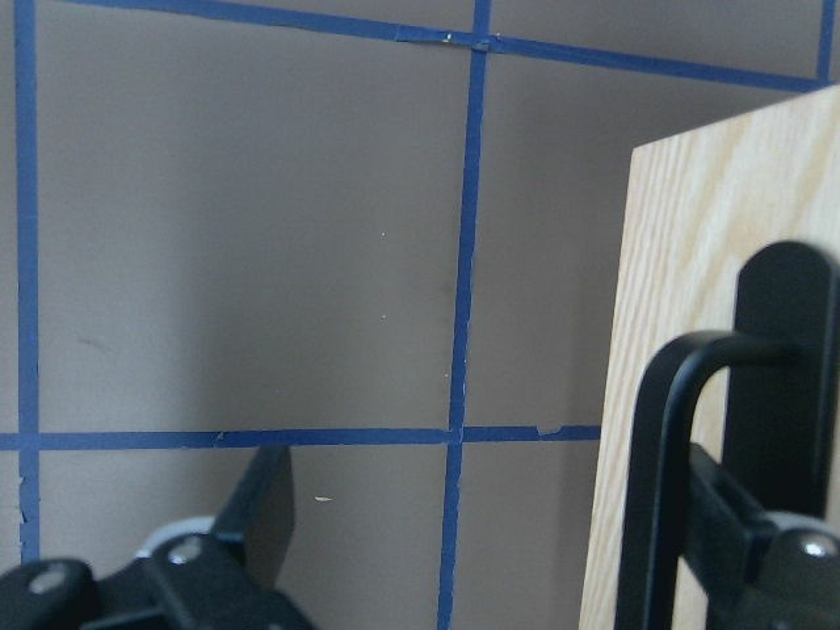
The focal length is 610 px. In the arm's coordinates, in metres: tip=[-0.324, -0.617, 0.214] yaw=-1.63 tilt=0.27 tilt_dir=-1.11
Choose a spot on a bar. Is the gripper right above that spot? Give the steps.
Bar: pixel (652, 484)
Going straight down, the gripper lands at: (377, 353)
Offset right in the picture ≈ 0.031 m
Offset up in the picture ≈ 0.004 m
Picture right, in the arm's axes = (cos(yaw), sin(yaw)) = (cos(-1.63), sin(-1.63)) = (-0.059, -0.998)
Picture up, in the arm's axes = (-sin(yaw), cos(yaw)) = (0.998, -0.059)
Move = offset right · picture right + offset up · picture up = 0.031 · (-0.059, -0.998) + 0.004 · (0.998, -0.059) = (0.002, -0.031) m
Goal = tip + move = (-0.324, -0.617) + (0.002, -0.031) = (-0.322, -0.648) m
Distance to move = √(0.002² + (-0.031)²) = 0.031 m
Lined up (within 0.02 m)? 0.031 ≥ 0.02, so no
